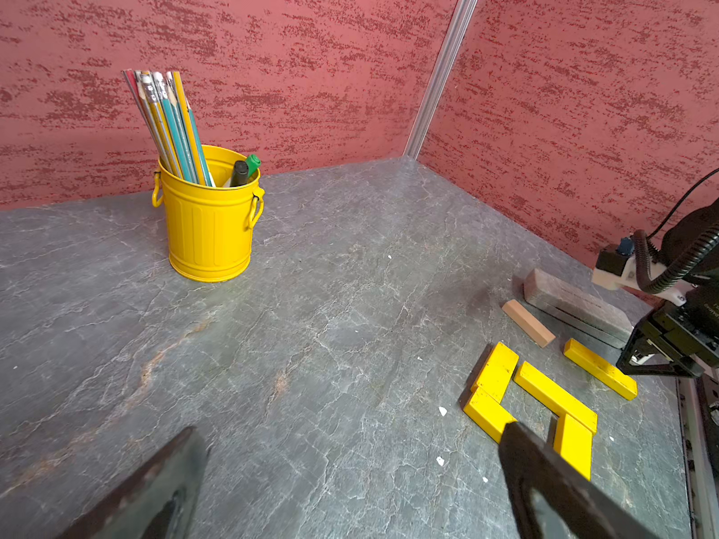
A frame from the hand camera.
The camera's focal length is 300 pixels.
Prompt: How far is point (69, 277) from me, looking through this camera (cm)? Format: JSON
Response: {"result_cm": 30.2}

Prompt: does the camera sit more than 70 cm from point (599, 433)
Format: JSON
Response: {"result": false}

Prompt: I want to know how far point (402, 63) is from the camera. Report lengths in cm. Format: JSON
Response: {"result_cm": 70.9}

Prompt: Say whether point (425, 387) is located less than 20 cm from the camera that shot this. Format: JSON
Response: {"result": false}

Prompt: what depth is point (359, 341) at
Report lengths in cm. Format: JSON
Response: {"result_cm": 35.7}

